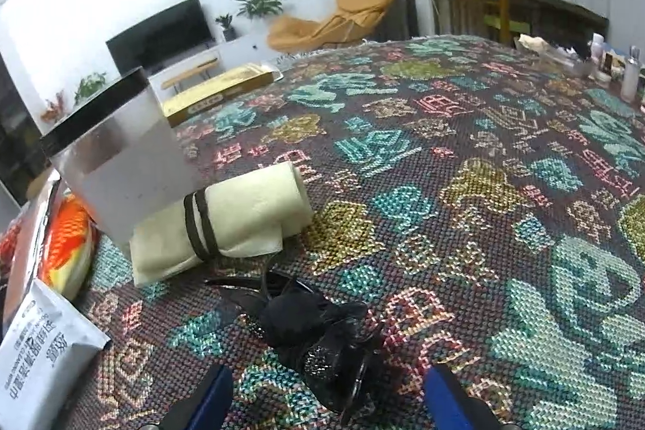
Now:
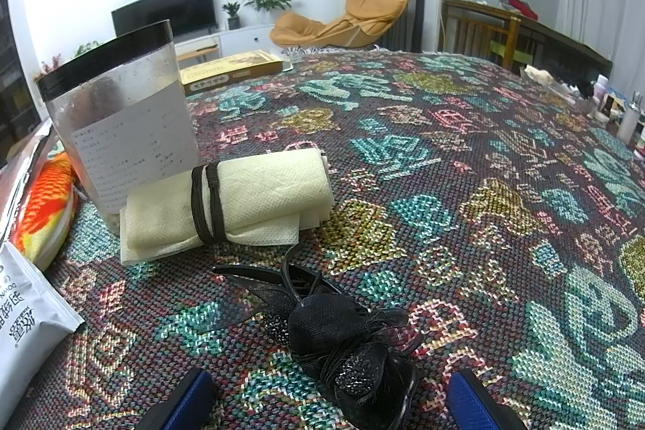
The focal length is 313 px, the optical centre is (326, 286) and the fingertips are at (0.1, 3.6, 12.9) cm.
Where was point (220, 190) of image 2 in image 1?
[209, 213]
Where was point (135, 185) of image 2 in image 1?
[139, 217]
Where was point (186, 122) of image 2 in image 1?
[178, 153]
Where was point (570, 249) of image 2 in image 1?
[561, 219]
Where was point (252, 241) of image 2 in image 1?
[242, 254]
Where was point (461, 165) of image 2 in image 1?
[442, 150]
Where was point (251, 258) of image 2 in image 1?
[246, 268]
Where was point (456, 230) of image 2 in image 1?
[436, 217]
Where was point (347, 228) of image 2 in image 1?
[329, 230]
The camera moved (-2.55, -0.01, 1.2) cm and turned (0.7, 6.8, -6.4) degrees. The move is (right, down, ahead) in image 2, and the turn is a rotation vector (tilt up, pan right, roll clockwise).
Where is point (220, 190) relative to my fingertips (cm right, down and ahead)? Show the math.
In image 1: (209, 213)
Lens distortion: small
Without the rotation = (209, 213) rotated by (-0.7, -6.8, 6.4) degrees = (174, 198)
Shift in x = 174 - 220 = -46 px
Pixels from centre = 174 - 326 = -152 px
Depth = (focal length · move right - pixels from centre · move ahead) / shift = (313 · (-2.55) - (-152) · 1.2) / (-46) = (-798.15 - (-182.4)) / (-46) = -615.75 / (-46) = 13.4 cm
Right of the camera ≈ -4.9 cm
Down from the camera ≈ -4.4 cm
From the fingertips = (right, down, depth) - fingertips = (-4.9, -4.4, 13.4) - (0.1, 3.6, 12.9) = (-5.0, -8.0, 0.5) cm
Would closing now pinch that exact spot? no
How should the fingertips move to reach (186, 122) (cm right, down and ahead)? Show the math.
In image 1: (178, 153)
Lens distortion: significant, but it mostly cancels in the depth
Without the rotation = (178, 153) rotated by (-0.7, -6.8, 6.4) degrees = (148, 131)
Shift in x = 148 - 186 = -38 px
Pixels from centre = 148 - 326 = -178 px
Depth = (focal length · move right - pixels from centre · move ahead) / shift = (313 · (-2.55) - (-178) · 1.2) / (-38) = (-798.15 - (-213.6)) / (-38) = -584.55 / (-38) = 15.4 cm
Right of the camera ≈ -8.3 cm
Down from the camera ≈ -9.8 cm
From the fingertips = (right, down, depth) - fingertips = (-8.3, -9.8, 15.4) - (0.1, 3.6, 12.9) = (-8.4, -13.4, 2.5) cm
Would closing now pinch that exact spot? no
